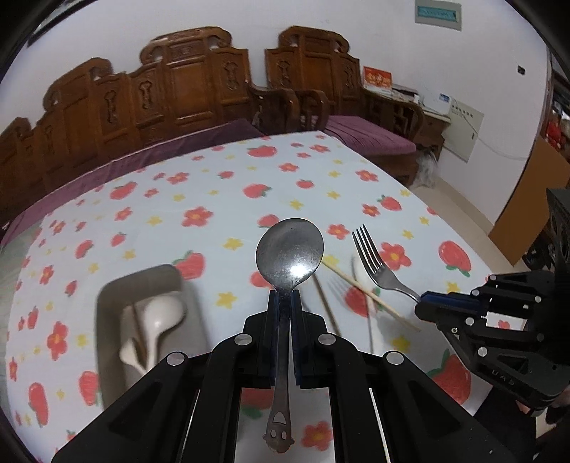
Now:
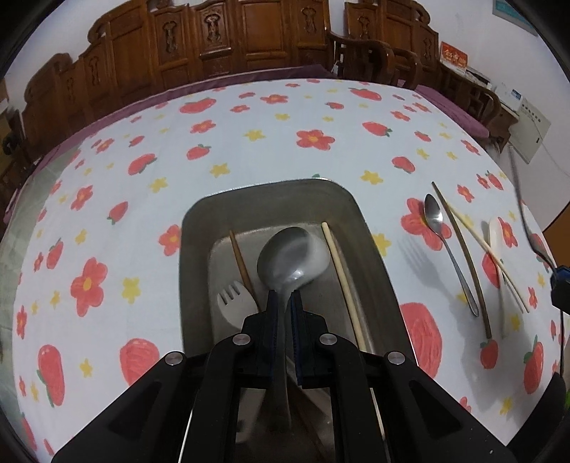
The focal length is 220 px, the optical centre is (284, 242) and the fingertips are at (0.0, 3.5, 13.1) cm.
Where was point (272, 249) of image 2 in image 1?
[144, 313]
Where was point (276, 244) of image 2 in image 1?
[146, 310]
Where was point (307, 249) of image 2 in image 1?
[164, 311]
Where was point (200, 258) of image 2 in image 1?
[114, 320]
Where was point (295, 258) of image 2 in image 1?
[155, 319]
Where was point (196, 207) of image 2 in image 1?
[105, 288]
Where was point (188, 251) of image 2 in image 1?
[102, 316]
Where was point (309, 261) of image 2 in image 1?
[163, 320]
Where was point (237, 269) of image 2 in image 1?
[133, 327]
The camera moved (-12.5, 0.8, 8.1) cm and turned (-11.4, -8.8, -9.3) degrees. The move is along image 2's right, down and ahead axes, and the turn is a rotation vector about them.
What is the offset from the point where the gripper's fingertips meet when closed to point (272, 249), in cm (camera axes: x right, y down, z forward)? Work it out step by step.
In image 1: (144, 313)
Lens distortion: too large to triangulate
Depth ≈ 15.0 cm
Right of the camera = (x − centre x) × depth / focal length = (272 − 284) × 15.0 / 220 = -0.8 cm
Down from the camera = (y − centre y) × depth / focal length = (249 − 242) × 15.0 / 220 = 0.5 cm
From the fingertips = (right, down, depth) − fingertips = (-0.8, 0.5, 15.0) − (0.0, 3.5, 13.1) = (-0.8, -3.0, 1.9) cm
Between the fingers? no
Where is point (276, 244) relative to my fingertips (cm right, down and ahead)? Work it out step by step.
In image 1: (146, 310)
Lens distortion: too large to triangulate
Depth ≈ 15.2 cm
Right of the camera = (x − centre x) × depth / focal length = (276 − 284) × 15.2 / 220 = -0.6 cm
Down from the camera = (y − centre y) × depth / focal length = (244 − 242) × 15.2 / 220 = 0.1 cm
From the fingertips = (right, down, depth) − fingertips = (-0.6, 0.1, 15.2) − (0.0, 3.5, 13.1) = (-0.6, -3.4, 2.1) cm
Between the fingers? no
